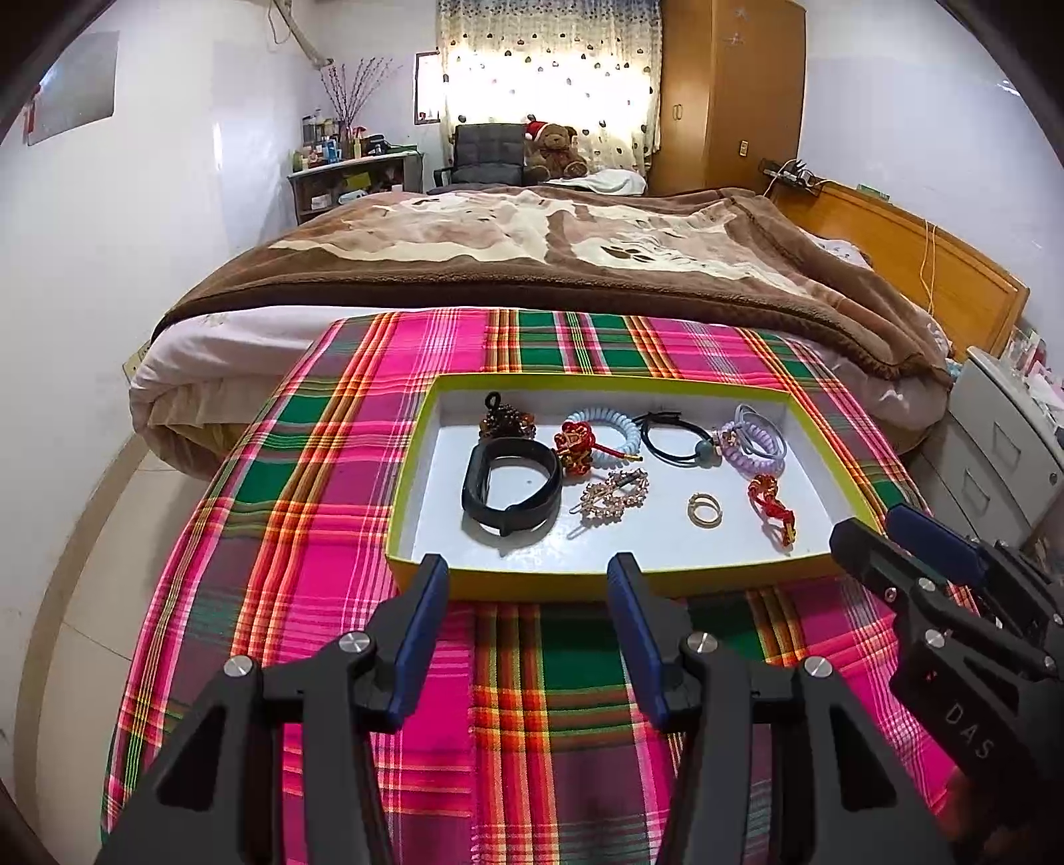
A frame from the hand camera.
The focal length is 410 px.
> How much is the width of the black wristband seen at 526,515?
Around 51 mm
> Identify whichever of the brown blanket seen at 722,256 and the shallow yellow-rimmed tray lies farther from the camera.
The brown blanket
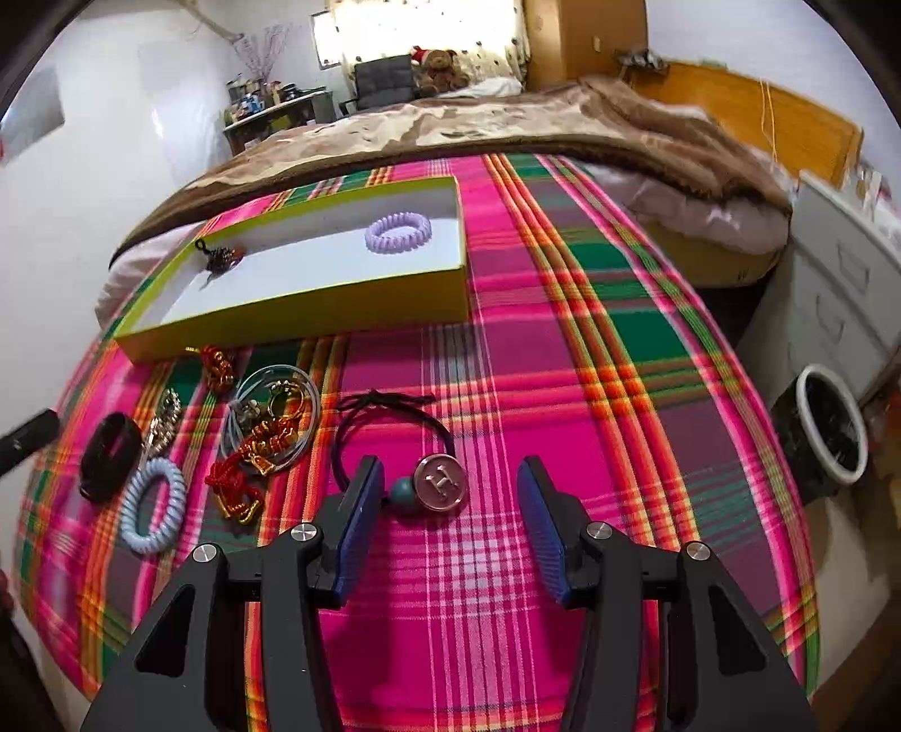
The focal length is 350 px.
> How much is the width of the round charm seen at 439,478?
Around 19 mm
